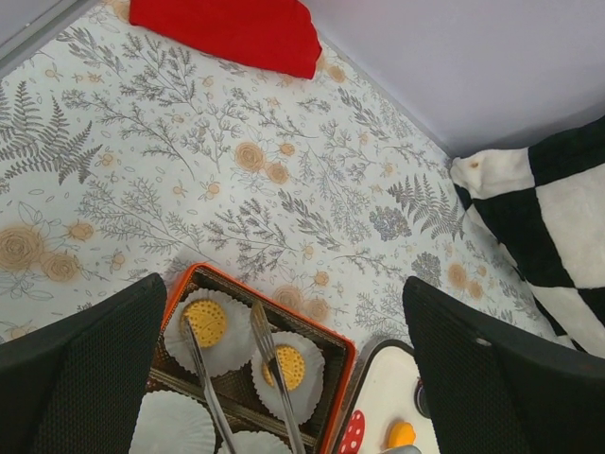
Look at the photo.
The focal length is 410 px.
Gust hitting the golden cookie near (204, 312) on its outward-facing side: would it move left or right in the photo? right
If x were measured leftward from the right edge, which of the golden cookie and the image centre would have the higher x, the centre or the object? the object
